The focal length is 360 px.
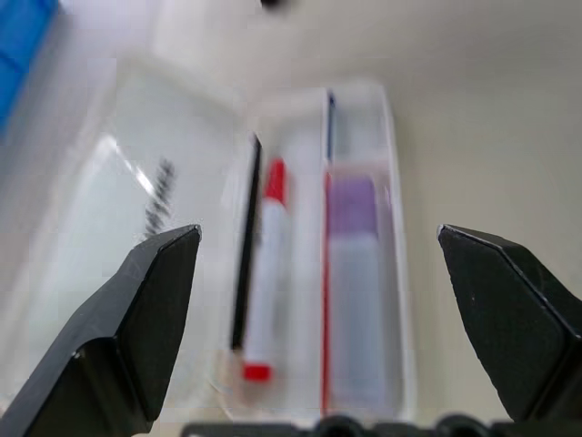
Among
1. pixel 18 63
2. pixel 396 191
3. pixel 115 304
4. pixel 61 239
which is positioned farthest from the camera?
pixel 18 63

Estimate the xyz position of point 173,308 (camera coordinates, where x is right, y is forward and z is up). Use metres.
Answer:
(-0.027, 0.083, -0.021)

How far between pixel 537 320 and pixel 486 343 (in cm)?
1.8

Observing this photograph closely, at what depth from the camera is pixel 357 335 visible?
17.4 cm

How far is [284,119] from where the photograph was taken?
259 millimetres

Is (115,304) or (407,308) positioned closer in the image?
(115,304)

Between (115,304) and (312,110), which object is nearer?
(115,304)

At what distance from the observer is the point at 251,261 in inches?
7.96

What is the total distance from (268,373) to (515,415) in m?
0.13

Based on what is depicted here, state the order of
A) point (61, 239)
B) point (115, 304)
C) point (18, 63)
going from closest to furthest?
point (115, 304) < point (61, 239) < point (18, 63)

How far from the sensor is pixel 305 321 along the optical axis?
7.42 inches

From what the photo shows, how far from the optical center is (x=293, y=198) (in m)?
0.23

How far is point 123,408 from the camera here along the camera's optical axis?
2.59 inches

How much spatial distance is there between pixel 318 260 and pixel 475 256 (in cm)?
12.1

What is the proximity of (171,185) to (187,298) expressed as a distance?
0.13 metres

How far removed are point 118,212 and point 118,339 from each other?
0.449 ft

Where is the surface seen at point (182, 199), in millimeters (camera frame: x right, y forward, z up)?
(-62, 207, 11)

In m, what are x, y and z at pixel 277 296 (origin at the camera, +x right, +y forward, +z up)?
(-0.007, 0.199, -0.043)

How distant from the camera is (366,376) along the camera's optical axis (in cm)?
16.5

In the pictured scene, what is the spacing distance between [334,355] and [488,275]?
10.7 cm

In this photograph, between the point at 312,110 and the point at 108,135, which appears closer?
the point at 108,135

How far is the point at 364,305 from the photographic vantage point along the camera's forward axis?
0.18 m

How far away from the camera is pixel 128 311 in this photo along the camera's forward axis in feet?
0.21
